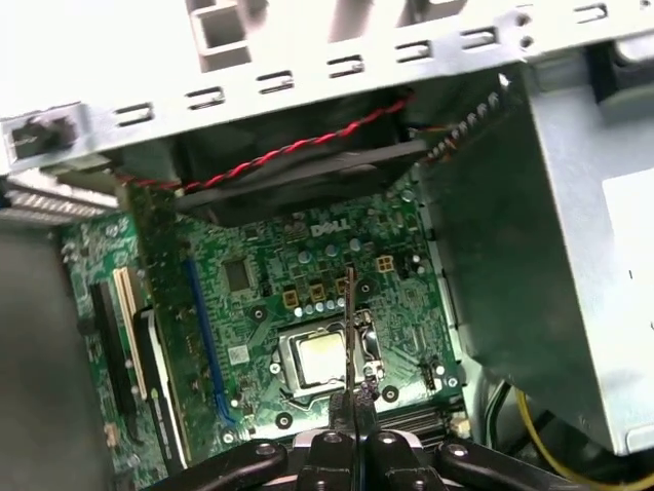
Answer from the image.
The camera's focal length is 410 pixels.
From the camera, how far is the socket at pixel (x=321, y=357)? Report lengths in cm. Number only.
27.2
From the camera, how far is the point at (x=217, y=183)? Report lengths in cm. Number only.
13.7
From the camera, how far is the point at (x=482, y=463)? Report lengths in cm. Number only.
9.8
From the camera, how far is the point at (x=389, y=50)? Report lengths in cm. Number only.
12.6
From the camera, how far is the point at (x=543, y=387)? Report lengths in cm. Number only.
18.1
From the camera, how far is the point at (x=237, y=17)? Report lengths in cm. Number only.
26.3
